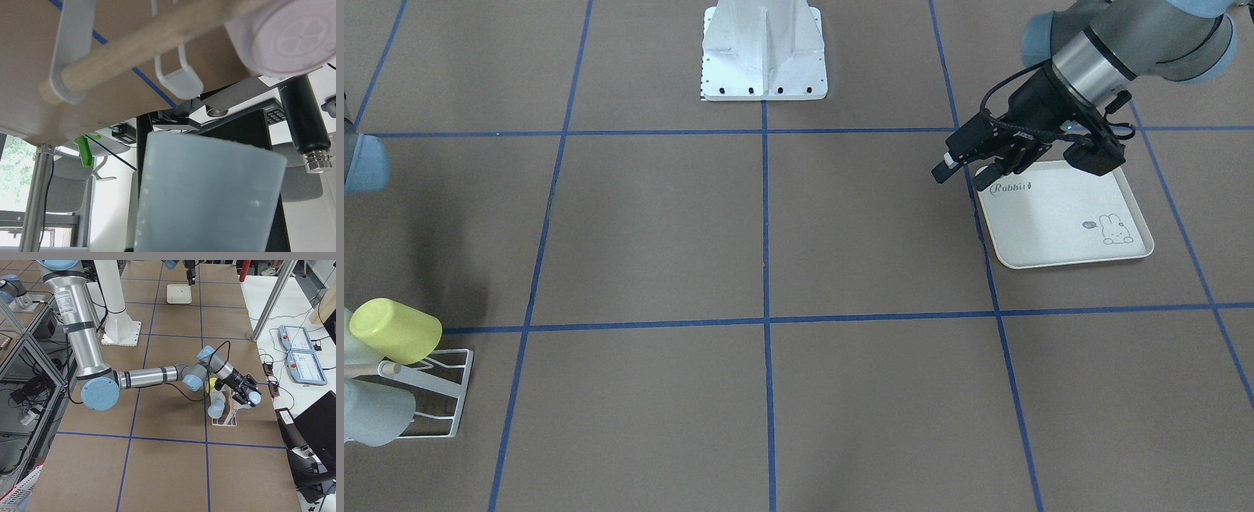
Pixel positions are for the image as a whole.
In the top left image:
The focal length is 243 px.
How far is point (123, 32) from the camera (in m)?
0.308
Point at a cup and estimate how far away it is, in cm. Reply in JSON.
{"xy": [210, 194], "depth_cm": 10.3}
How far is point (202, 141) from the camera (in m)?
0.104
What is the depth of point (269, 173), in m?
0.110
